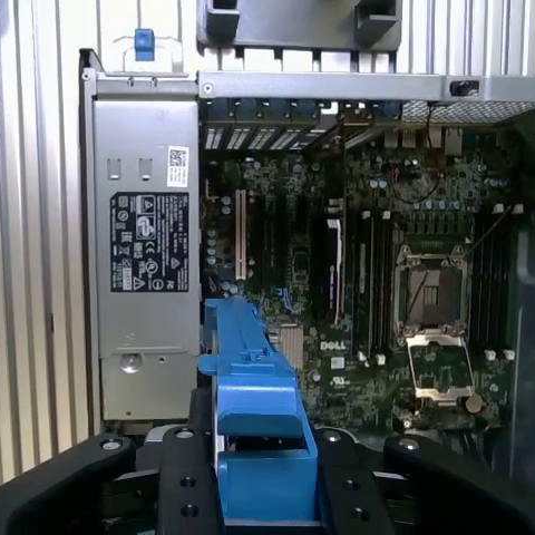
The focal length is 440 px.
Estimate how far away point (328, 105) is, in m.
0.309
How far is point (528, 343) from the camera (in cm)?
44.1
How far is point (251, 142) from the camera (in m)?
0.392
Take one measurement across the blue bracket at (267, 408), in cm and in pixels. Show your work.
Real size ≈ 2.2 cm
Opposite edges: (217, 417), (302, 403)
Apparent size = √((302 - 217)² + (417 - 403)²) = 86 px
